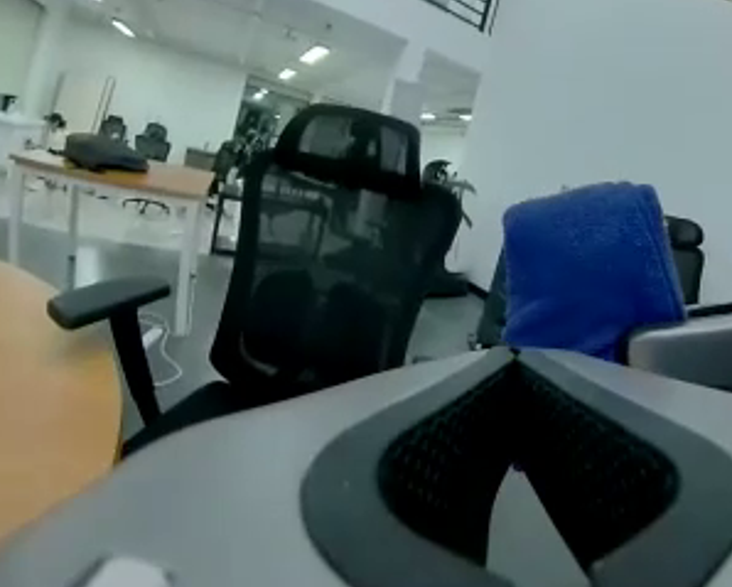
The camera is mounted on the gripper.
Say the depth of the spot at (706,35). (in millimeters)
Its depth is about 1286 millimeters.

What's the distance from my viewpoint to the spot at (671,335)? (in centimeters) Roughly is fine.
It's roughly 12 centimeters from the lens.

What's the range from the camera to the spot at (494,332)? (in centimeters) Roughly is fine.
Somewhere near 228 centimeters.

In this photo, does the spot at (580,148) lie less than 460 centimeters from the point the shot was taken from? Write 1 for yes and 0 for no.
1

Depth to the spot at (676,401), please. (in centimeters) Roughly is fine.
Maybe 6 centimeters.

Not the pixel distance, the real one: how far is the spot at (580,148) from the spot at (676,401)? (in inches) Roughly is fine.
Close to 117 inches.

